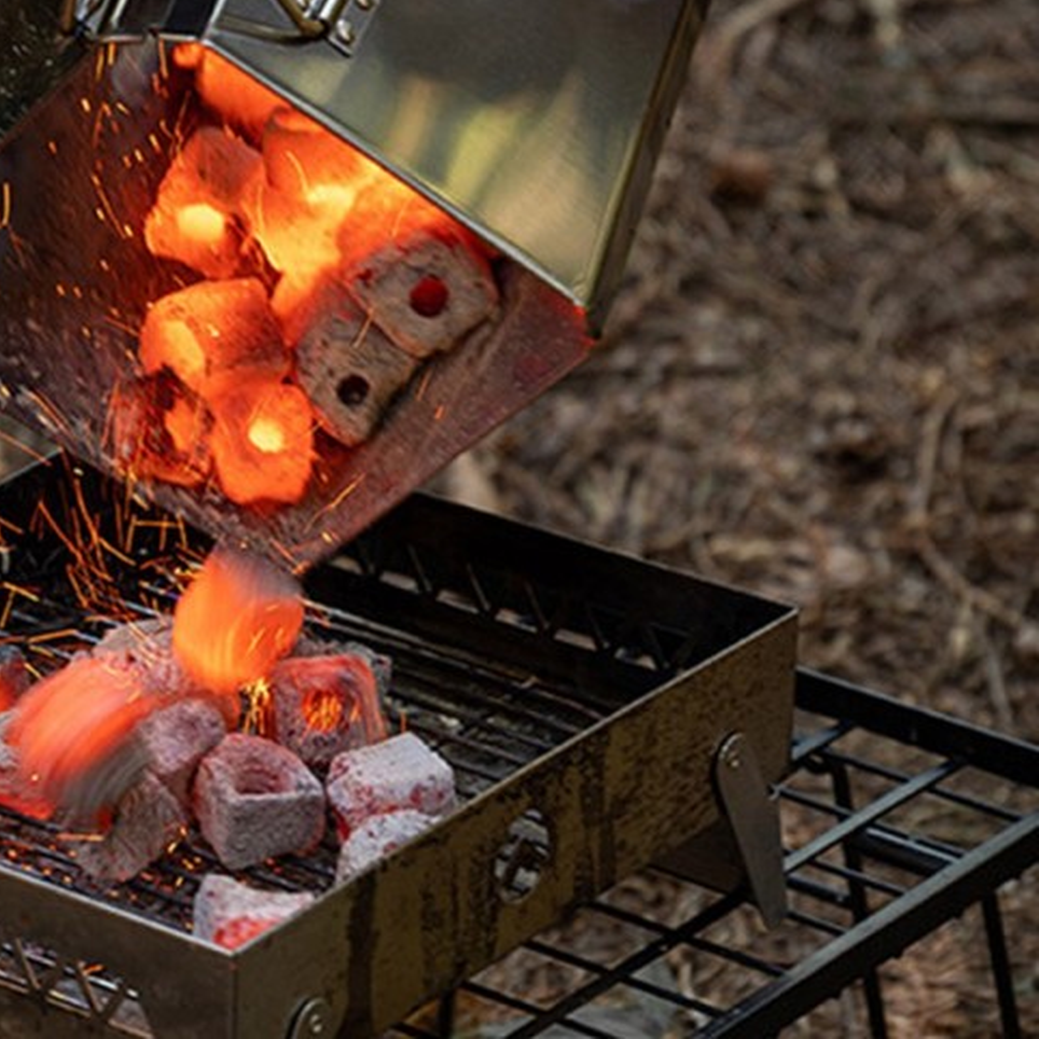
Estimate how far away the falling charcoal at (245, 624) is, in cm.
269.0
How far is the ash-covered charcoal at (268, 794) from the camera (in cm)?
258.9
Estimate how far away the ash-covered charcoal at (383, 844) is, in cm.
254.1
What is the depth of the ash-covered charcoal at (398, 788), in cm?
259.6
